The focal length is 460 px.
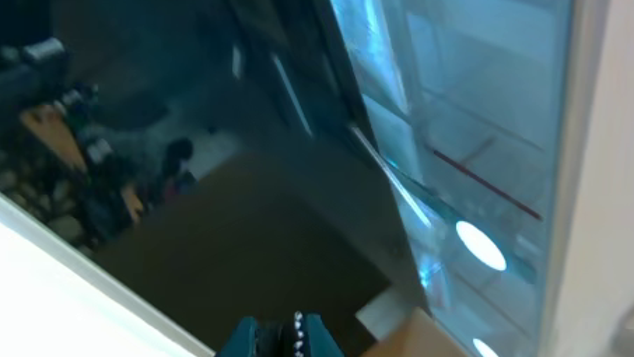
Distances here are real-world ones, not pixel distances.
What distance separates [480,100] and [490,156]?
0.678 ft

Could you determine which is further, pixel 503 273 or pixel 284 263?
pixel 503 273

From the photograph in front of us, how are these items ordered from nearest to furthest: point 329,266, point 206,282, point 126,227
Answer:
point 126,227 → point 206,282 → point 329,266

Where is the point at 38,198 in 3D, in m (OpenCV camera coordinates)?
(-0.336, 0.024, 0.521)

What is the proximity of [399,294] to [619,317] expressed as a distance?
2.14m

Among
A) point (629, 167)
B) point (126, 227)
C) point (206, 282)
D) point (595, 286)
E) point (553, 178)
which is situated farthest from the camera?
point (595, 286)

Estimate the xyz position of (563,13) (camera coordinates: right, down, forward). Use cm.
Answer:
(46.4, -31.3, 89.4)

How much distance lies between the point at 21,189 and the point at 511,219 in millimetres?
1373

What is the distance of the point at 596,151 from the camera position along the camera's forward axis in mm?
1140

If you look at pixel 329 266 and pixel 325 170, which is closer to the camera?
pixel 325 170

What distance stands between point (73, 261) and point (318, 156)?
0.41m

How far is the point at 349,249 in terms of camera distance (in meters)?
0.95

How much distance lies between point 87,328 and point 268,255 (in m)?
0.34

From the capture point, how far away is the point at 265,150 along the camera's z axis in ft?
2.29

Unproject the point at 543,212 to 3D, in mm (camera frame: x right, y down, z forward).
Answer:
(644, 96, 1349)

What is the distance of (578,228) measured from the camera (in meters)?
1.39

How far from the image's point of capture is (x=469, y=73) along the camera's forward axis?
116.2 centimetres

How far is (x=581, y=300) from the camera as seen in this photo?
1905mm

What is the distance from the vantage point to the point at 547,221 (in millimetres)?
1361

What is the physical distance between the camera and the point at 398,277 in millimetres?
1117

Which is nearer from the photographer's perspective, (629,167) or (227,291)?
(227,291)

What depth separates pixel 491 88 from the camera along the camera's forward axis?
3.774 ft

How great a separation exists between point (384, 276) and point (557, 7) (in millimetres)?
655
